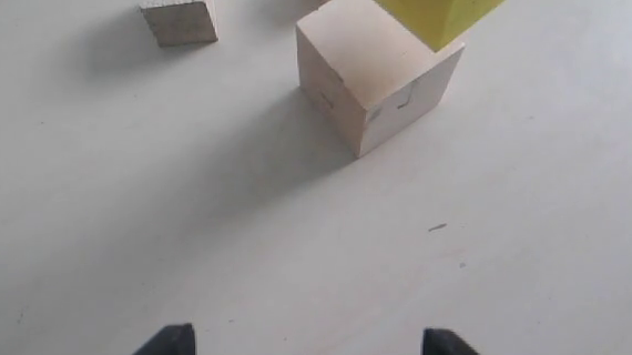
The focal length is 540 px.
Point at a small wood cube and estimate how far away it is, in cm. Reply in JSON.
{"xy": [369, 74], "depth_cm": 34.5}
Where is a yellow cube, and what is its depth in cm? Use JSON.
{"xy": [436, 8], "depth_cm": 26.3}
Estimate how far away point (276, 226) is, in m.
0.41
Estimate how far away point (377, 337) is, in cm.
38.2
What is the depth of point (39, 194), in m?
0.42
